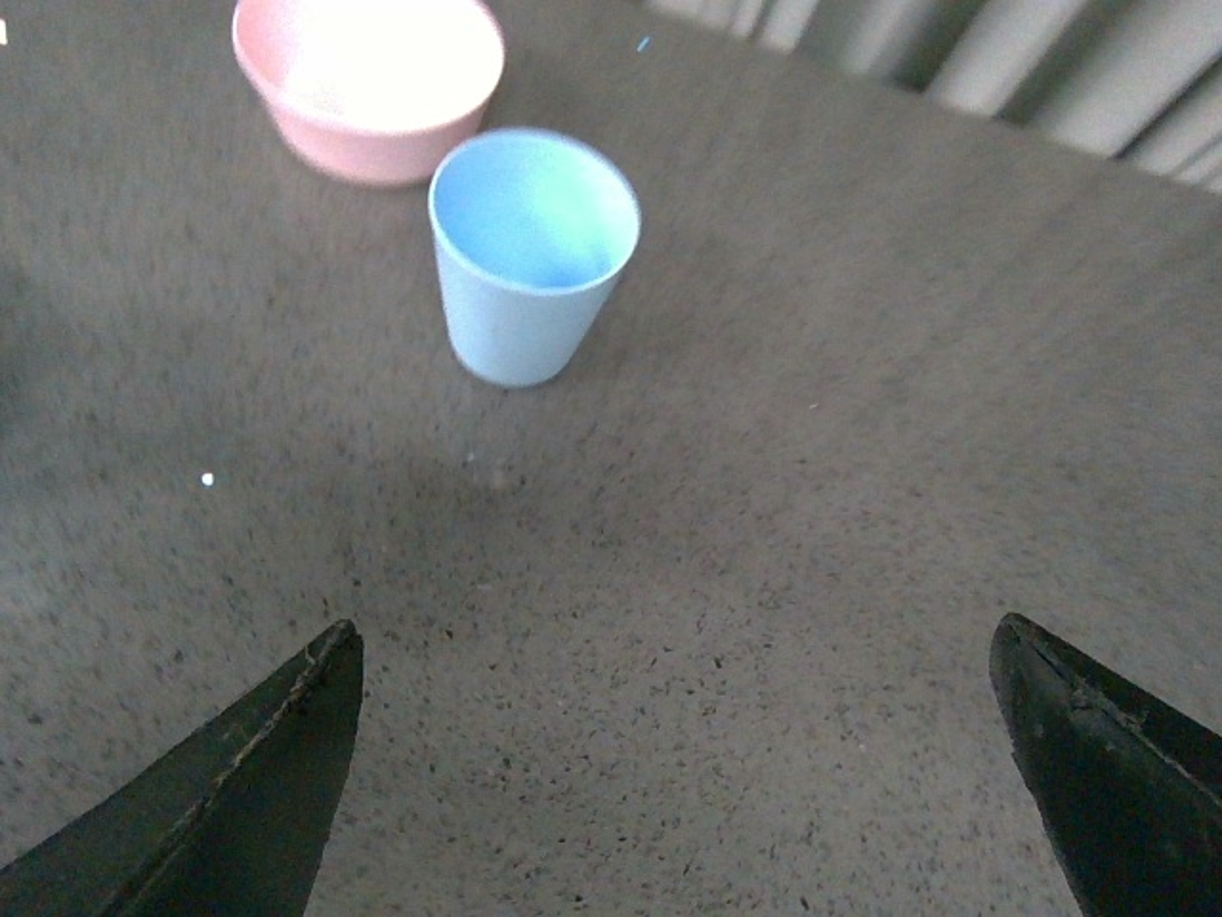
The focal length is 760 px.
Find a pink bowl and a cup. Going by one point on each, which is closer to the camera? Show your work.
Pink bowl: pixel (371, 86), depth ≈ 40.0 cm
Cup: pixel (531, 211), depth ≈ 31.3 cm
Compare the depths: 31.3 < 40.0
Closer: cup
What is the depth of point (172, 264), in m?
0.323
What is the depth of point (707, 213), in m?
0.419
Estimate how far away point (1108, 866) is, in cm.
8.0
